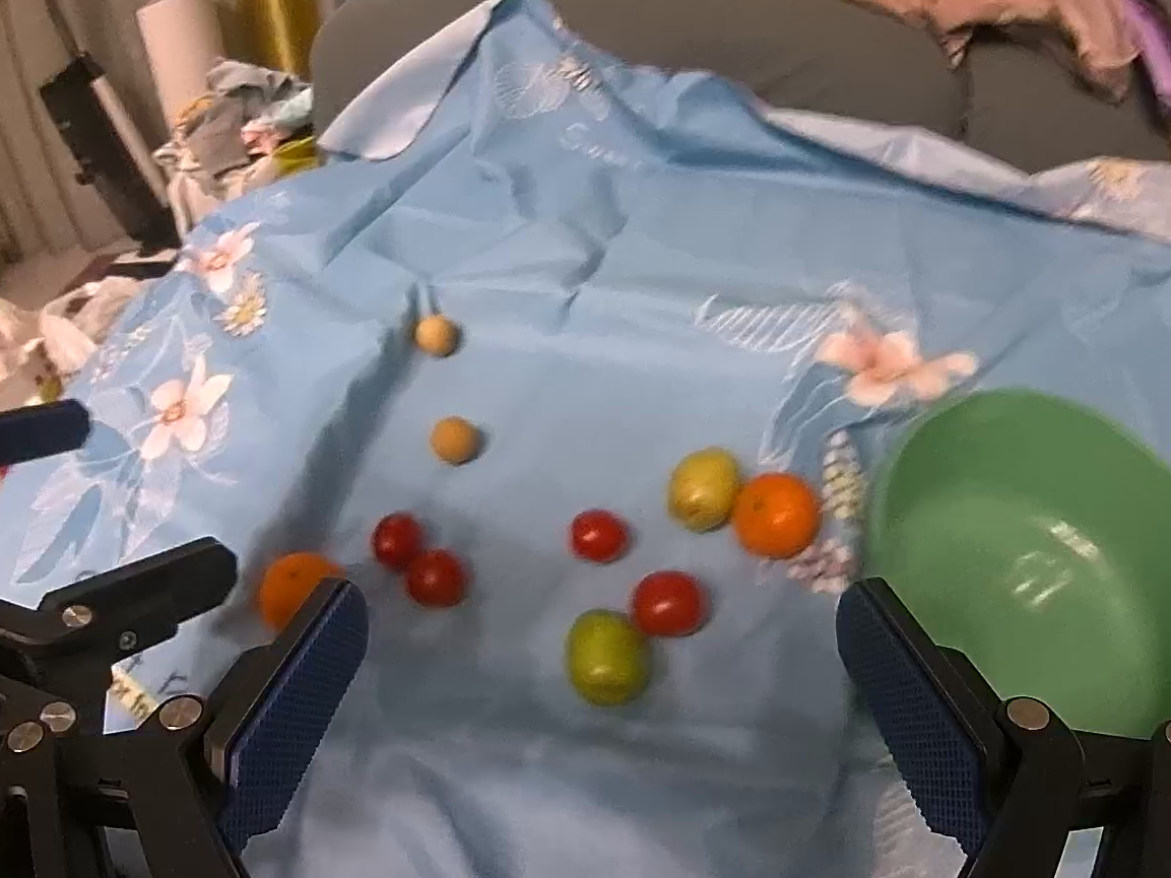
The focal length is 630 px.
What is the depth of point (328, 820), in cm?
20.0
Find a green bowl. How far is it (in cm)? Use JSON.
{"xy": [1032, 535], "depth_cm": 28.4}
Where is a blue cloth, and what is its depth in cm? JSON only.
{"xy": [659, 260], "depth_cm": 46.1}
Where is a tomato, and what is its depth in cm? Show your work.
Location: (670, 603)
Edge pixels: (632, 603), (706, 603)
Size in the image = 706 - 632 = 74 px
Physical size ≈ 3.2 cm
Depth = focal length · physical size / size in the image = 630 · 3.2 / 74 = 27.2 cm
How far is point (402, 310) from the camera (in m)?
0.397
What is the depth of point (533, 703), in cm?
24.7
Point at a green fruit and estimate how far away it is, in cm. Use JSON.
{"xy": [608, 654], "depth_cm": 23.9}
